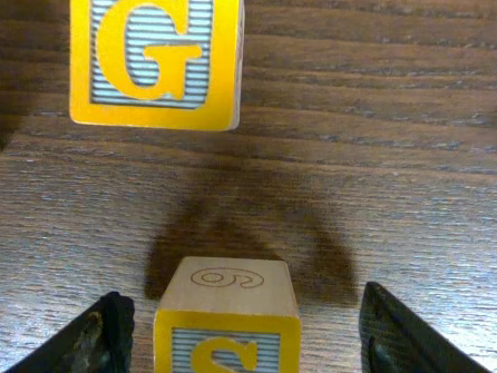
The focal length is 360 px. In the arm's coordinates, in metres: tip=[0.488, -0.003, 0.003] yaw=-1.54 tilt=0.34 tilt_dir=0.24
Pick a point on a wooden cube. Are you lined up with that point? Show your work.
Wooden cube: pixel (226, 323)
Going straight down, the gripper lands at: (229, 311)
Gap right in the image ~ 0.001 m
Gap up in the image ~ 0.007 m, ignoring height (the point only appears below the landing spot because of the viewpoint)
Image right, in the arm's axes = (cos(yaw), sin(yaw)) = (cos(-1.54), sin(-1.54)) = (0.031, -1.000)
Image up, in the arm's axes = (-sin(yaw), cos(yaw)) = (1.000, 0.031)
Move = gap right * image right + gap up * image up = 0.001 * (0.031, -1.000) + 0.007 * (1.000, 0.031) = (0.007, -0.001) m
Goal = tip + move = (0.488, -0.003) + (0.007, -0.001) = (0.495, -0.004) m
Distance to move = sqrt(0.007**2 + (-0.001)**2) = 0.007 m
Lined up (within 0.02 m)? 0.007 < 0.02, so yes
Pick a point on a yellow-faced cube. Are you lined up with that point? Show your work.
Yellow-faced cube: pixel (157, 61)
Going straight down, the gripper lands at: (229, 311)
Gap right in the image ~ -0.012 m
Gap up in the image ~ 0.059 m
Image right, in the arm's axes = (cos(yaw), sin(yaw)) = (cos(-1.54), sin(-1.54)) = (0.031, -1.000)
Image up, in the arm's axes = (-sin(yaw), cos(yaw)) = (1.000, 0.031)
Move = gap right * image right + gap up * image up = -0.012 * (0.031, -1.000) + 0.059 * (1.000, 0.031) = (0.059, 0.014) m
Goal = tip + move = (0.488, -0.003) + (0.059, 0.014) = (0.547, 0.011) m
Distance to move = sqrt(0.059**2 + 0.014**2) = 0.061 m
Lined up (within 0.02 m)? 0.061 >= 0.02, so no
